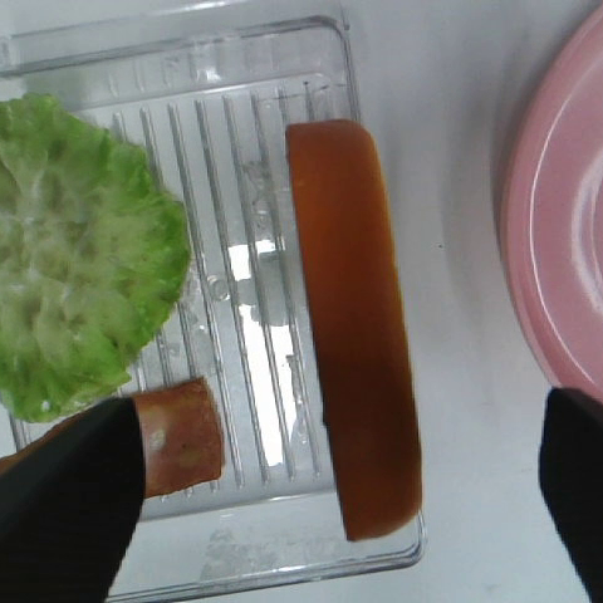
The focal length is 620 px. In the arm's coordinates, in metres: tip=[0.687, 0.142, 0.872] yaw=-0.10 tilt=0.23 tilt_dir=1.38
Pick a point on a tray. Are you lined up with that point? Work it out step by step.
Tray: pixel (202, 84)
Spot straight below the gripper: (337, 434)
Gap right in the picture ≈ -0.050 m
Gap up in the picture ≈ 0.088 m
Picture right, in the arm's axes = (cos(yaw), sin(yaw)) = (cos(-0.10), sin(-0.10)) = (0.995, -0.100)
Picture up, in the arm's axes = (-sin(yaw), cos(yaw)) = (0.100, 0.995)
Move = gap right * picture right + gap up * picture up = -0.050 * (0.995, -0.100) + 0.088 * (0.100, 0.995) = (-0.041, 0.093) m
Goal = tip + move = (0.687, 0.142) + (-0.041, 0.093) = (0.646, 0.235) m
Length of the move = sqrt((-0.041)^2 + 0.093^2) = 0.102 m
Lined up (within 0.02 m)? 0.102 >= 0.02, so no
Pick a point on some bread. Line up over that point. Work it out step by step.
Bread: pixel (336, 176)
Spot straight below the gripper: (337, 434)
Gap right in the picture ≈ -0.001 m
Gap up in the picture ≈ 0.050 m
Picture right, in the arm's axes = (cos(yaw), sin(yaw)) = (cos(-0.10), sin(-0.10)) = (0.995, -0.100)
Picture up, in the arm's axes = (-sin(yaw), cos(yaw)) = (0.100, 0.995)
Move = gap right * picture right + gap up * picture up = -0.001 * (0.995, -0.100) + 0.050 * (0.100, 0.995) = (0.004, 0.050) m
Goal = tip + move = (0.687, 0.142) + (0.004, 0.050) = (0.691, 0.192) m
Length of the move = sqrt(0.004^2 + 0.050^2) = 0.050 m
Already lined up (within 0.02 m)? 0.050 >= 0.02, so no
